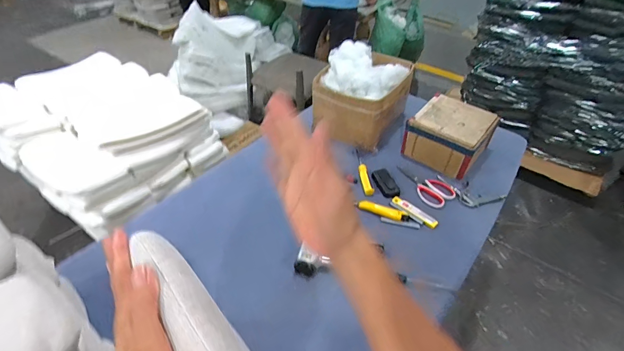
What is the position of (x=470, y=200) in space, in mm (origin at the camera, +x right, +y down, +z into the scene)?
(450, 71, 943)

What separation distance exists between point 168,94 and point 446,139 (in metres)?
1.223

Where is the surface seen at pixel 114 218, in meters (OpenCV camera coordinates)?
(-0.808, 0.177, 1.361)

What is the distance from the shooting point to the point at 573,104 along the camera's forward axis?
180.7 centimetres

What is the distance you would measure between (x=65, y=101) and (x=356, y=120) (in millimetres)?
1412

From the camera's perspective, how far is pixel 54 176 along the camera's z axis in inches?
52.72

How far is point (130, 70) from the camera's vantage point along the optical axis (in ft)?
5.586

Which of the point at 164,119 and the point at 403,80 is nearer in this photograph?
the point at 403,80

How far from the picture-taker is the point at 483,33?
2183 mm

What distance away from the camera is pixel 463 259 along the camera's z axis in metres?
0.829

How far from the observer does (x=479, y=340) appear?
4.333 ft

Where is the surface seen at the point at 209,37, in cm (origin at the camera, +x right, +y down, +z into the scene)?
(-68.2, -91.9, 222.2)

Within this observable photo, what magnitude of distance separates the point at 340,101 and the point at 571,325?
1388 millimetres

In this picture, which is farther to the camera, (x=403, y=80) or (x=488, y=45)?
(x=488, y=45)

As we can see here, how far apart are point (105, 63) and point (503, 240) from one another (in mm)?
2303

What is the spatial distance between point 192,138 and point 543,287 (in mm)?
1784

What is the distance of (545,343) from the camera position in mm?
1370

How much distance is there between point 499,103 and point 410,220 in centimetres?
162.4

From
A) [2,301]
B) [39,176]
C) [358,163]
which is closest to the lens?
[2,301]

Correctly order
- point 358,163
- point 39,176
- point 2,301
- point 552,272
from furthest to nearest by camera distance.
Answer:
point 552,272 → point 39,176 → point 358,163 → point 2,301

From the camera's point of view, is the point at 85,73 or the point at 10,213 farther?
the point at 10,213

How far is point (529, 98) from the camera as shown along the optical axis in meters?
2.043

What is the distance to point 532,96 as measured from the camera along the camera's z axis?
202.9cm
